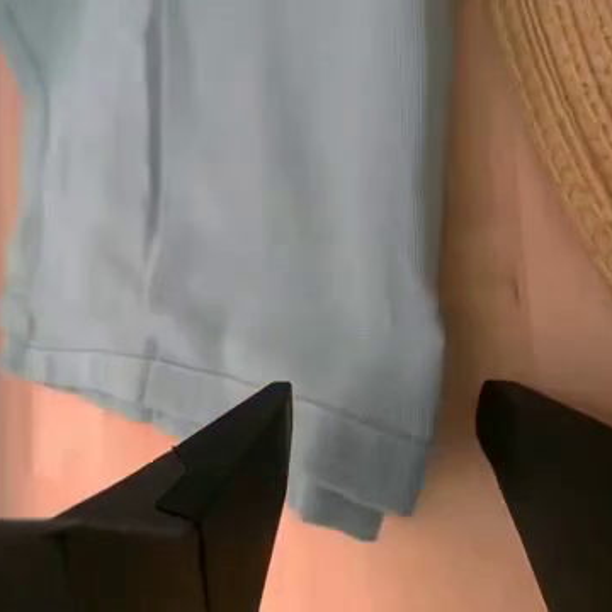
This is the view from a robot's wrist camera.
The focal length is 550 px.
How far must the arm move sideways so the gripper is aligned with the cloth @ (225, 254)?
4.4 cm to the left
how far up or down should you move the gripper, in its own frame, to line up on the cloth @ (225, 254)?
1.8 cm up
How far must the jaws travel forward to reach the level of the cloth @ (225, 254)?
about 5.3 cm
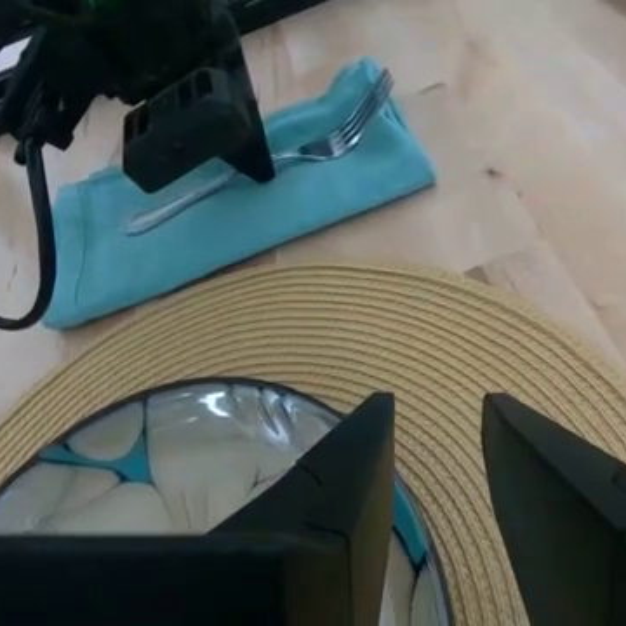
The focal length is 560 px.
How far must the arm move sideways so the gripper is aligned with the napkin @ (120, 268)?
16.6 cm to the left
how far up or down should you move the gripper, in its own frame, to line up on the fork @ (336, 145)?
3.3 cm up
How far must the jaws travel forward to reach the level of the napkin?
about 22.1 cm
